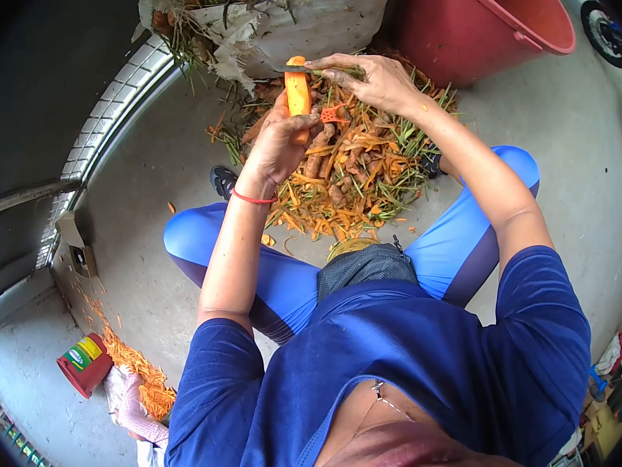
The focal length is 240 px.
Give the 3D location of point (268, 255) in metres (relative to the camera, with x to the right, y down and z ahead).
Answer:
(-0.079, 0.041, 0.442)

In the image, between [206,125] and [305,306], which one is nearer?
[305,306]

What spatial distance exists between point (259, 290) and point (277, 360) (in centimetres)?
18.4

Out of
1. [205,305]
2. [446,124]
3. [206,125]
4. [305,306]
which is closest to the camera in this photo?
[446,124]

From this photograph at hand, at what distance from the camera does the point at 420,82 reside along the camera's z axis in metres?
0.611

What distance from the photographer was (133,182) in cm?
89.9

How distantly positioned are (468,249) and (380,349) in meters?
0.256

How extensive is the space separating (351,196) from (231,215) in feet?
1.622

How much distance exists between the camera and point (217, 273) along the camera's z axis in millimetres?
307

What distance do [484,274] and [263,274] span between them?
413 millimetres

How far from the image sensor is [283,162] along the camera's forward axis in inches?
11.69

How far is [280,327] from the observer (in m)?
0.419

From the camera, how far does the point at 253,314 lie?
42.7cm

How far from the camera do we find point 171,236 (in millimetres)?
346

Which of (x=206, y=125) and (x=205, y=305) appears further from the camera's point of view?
(x=206, y=125)

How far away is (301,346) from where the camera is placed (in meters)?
0.244

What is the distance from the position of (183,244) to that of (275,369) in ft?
0.778

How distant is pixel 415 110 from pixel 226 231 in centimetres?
29.5

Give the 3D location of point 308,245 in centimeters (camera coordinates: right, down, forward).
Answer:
(-0.8, 4.5, 87.7)

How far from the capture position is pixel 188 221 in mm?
345

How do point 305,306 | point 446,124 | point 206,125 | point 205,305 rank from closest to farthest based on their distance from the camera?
point 446,124 → point 205,305 → point 305,306 → point 206,125

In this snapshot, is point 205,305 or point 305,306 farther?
point 305,306

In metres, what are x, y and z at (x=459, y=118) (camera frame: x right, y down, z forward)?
(0.533, -0.413, 0.663)
